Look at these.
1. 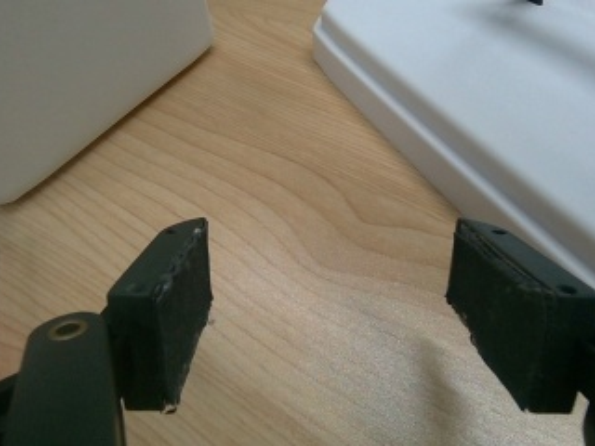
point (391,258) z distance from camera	0.145 m
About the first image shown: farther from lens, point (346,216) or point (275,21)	point (275,21)
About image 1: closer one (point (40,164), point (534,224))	point (534,224)
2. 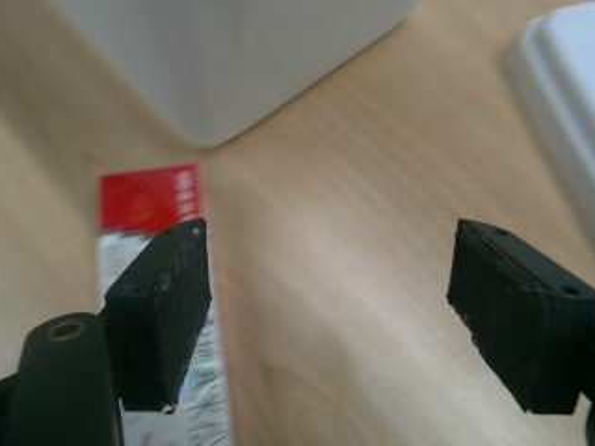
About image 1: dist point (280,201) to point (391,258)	0.051 m
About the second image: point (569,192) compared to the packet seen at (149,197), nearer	the packet seen at (149,197)
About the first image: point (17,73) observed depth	0.156 m
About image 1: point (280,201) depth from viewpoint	0.167 m
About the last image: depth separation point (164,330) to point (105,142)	0.121 m
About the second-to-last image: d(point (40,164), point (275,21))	0.165 m
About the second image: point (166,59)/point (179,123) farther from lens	point (179,123)
